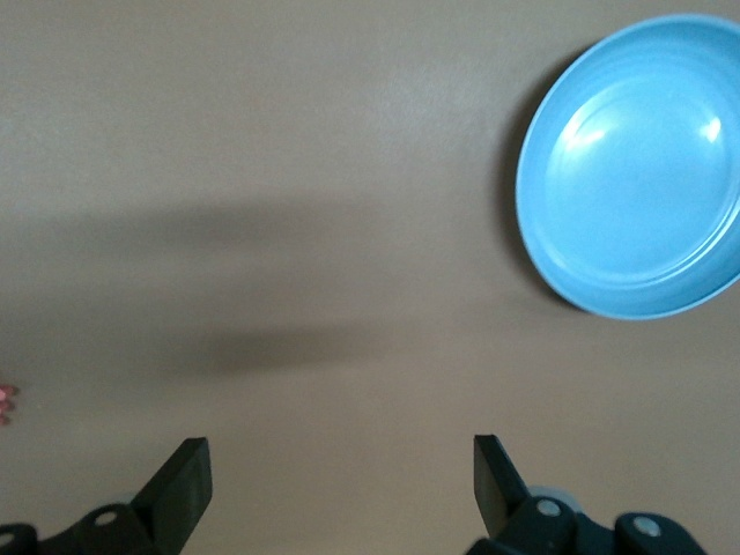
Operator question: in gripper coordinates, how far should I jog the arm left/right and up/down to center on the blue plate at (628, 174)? right: 7.6 inches, then up: 4.6 inches
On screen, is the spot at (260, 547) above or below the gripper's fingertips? below
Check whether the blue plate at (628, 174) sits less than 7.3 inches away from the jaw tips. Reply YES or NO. NO
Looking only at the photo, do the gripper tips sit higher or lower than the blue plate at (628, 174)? lower
